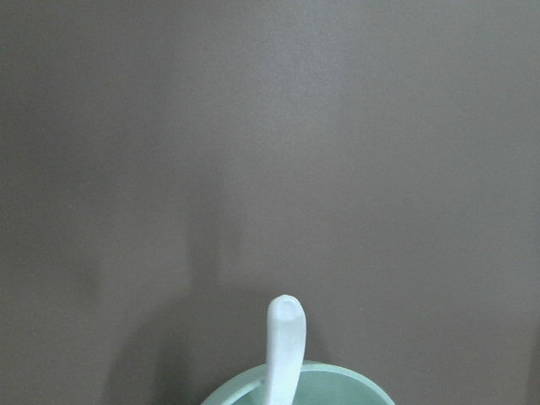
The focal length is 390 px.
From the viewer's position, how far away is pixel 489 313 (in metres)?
0.30

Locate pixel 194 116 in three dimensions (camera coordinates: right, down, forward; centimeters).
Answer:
(-4.3, -5.0, 22.4)

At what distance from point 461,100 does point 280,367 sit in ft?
0.82

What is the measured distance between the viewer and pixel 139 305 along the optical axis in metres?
0.21

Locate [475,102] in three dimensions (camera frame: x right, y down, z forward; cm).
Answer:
(16.3, -8.1, 31.1)

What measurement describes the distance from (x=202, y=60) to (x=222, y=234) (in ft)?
0.33

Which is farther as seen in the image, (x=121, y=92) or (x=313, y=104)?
(x=313, y=104)

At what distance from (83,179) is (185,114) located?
6.4 cm

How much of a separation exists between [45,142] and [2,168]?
0.02 m

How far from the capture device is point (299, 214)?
9.67 inches

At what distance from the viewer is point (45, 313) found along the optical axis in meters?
0.19

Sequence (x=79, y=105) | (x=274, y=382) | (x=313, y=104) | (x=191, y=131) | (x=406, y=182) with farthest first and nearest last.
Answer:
(x=406, y=182)
(x=313, y=104)
(x=191, y=131)
(x=79, y=105)
(x=274, y=382)

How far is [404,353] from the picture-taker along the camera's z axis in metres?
0.27

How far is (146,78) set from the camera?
21.5cm

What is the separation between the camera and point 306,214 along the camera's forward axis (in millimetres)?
248

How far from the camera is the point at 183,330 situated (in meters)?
0.21

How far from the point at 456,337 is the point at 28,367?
274 millimetres

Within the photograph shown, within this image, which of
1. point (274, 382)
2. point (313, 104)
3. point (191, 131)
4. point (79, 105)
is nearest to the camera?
point (274, 382)

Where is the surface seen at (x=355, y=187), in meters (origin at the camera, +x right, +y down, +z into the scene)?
(0.057, -0.011, 0.263)

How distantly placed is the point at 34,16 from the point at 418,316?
29.5 cm

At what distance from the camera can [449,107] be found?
29.9cm

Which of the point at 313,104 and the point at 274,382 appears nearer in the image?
the point at 274,382

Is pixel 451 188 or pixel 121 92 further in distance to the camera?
pixel 451 188
